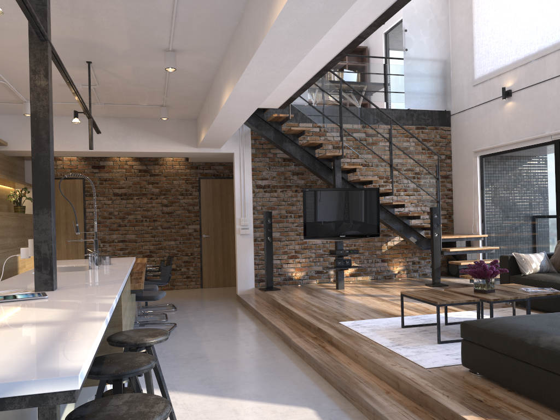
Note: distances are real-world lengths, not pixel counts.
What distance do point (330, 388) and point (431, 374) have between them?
773 millimetres

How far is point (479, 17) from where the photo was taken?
311 inches

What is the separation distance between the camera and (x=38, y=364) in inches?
50.6

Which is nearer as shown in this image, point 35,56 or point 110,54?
point 35,56

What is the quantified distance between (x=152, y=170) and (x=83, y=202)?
136cm

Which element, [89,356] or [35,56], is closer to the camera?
[89,356]

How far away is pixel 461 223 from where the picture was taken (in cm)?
850

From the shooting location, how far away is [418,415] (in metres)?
2.85

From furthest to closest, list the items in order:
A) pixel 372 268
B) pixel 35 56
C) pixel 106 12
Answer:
pixel 372 268 → pixel 106 12 → pixel 35 56

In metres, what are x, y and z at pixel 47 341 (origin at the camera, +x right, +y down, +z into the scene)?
(-0.74, 0.39, 1.54)

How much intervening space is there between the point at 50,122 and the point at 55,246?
71 cm

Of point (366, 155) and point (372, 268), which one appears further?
point (372, 268)

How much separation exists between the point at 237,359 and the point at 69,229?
18.1 feet

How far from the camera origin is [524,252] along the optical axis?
717 cm

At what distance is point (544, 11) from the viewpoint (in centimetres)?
658

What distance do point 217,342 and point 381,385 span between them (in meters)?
2.23

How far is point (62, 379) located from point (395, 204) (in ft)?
23.1

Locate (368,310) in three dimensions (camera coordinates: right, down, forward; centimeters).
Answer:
(102, 107, 560)

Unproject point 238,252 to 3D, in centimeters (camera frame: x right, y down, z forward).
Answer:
(-66, 55, 771)

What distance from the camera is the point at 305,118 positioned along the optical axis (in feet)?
26.3

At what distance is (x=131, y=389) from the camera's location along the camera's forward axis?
2.32m

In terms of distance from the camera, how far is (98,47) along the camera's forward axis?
4369 millimetres

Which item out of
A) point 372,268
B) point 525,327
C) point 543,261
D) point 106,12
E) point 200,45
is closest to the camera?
point 525,327
